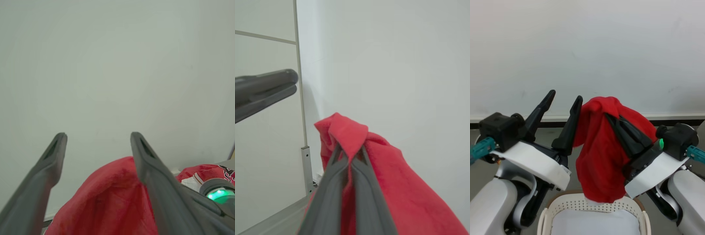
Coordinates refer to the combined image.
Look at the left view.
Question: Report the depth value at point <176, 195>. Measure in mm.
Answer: 65

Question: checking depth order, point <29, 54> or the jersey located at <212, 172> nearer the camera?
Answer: point <29, 54>

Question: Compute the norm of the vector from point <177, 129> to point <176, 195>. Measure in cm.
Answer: 102.3

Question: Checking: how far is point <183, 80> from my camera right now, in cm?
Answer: 91.9

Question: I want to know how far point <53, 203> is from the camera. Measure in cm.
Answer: 67.1

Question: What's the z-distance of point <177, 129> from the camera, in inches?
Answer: 40.5

